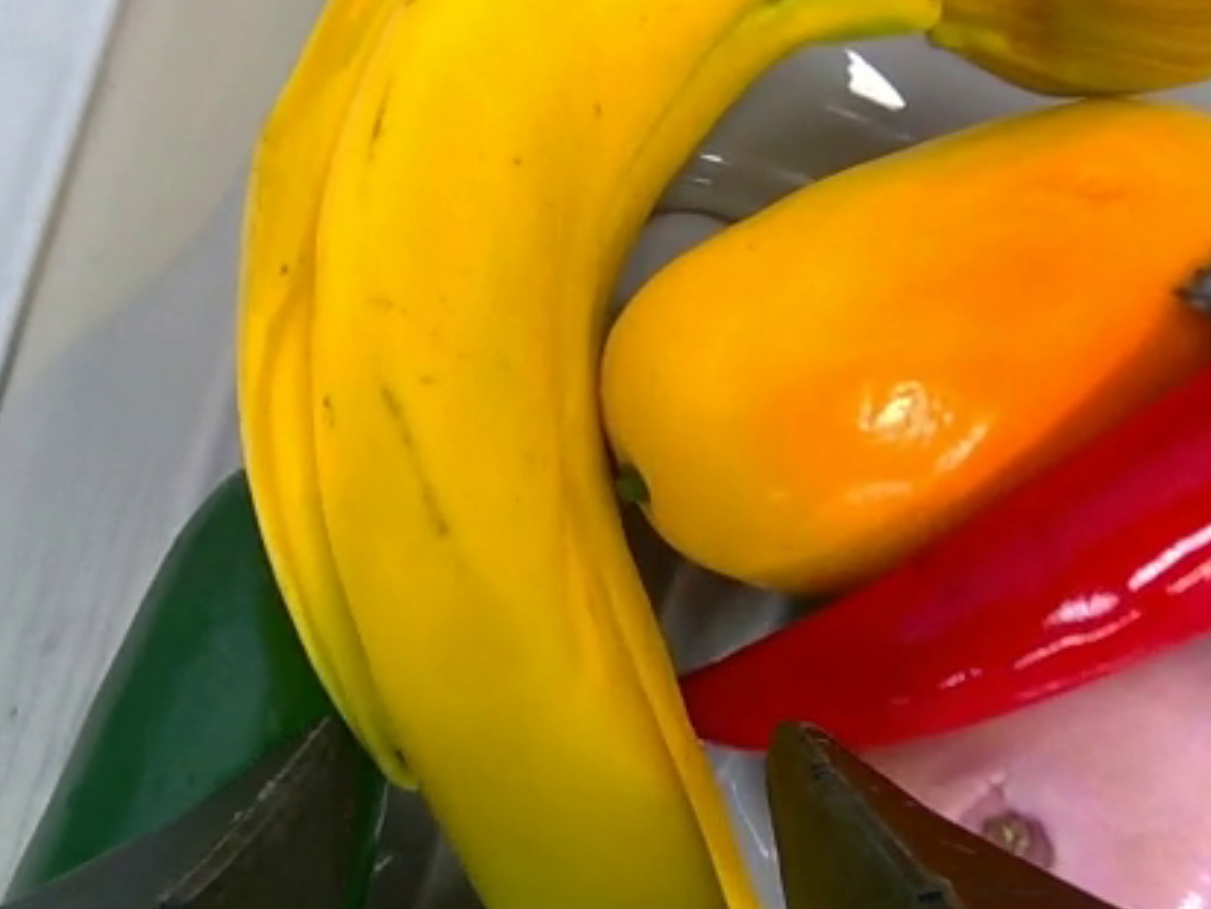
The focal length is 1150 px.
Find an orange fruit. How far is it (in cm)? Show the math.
Position in the image: (936, 338)
Edges: (874, 158), (1042, 465)
Size in pixels = √((1042 − 874)² + (465 − 158)²) = 350 px
Actual size ≈ 4.9 cm
Depth = focal length × actual size ÷ size in pixels = 1150 × 4.9 ÷ 350 = 16.1 cm
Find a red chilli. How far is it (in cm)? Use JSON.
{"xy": [1165, 508], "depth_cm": 13.5}
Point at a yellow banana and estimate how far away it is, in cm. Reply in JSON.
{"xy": [479, 482], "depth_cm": 12.7}
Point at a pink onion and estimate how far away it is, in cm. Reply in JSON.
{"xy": [1139, 790], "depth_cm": 15.4}
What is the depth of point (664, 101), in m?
0.140
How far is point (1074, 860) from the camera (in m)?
0.157
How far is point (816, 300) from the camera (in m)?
0.151
